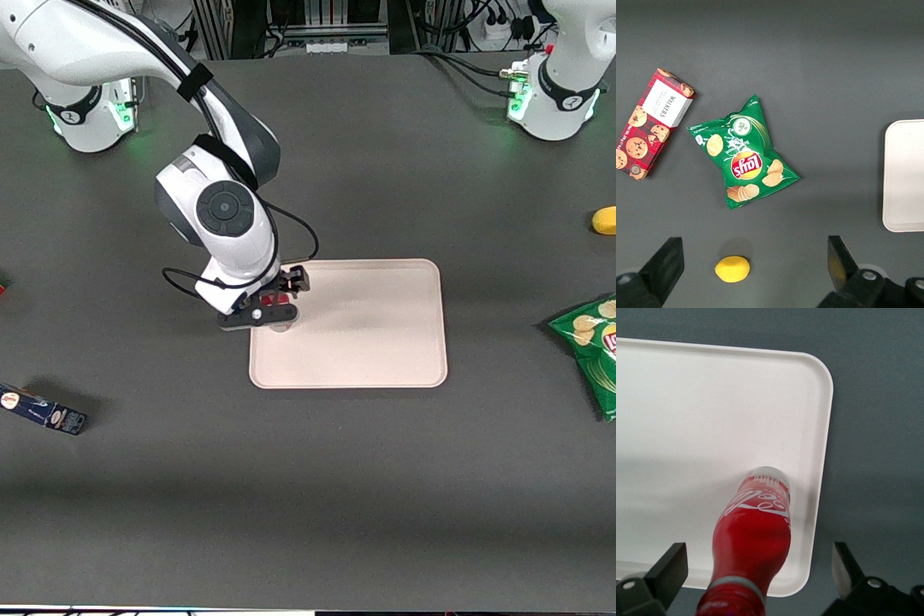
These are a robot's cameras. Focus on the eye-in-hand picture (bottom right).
Question: How close are the fingertips to the small slim red coke bottle at pixel 757,527, distance-wise?
Answer: 1.7cm

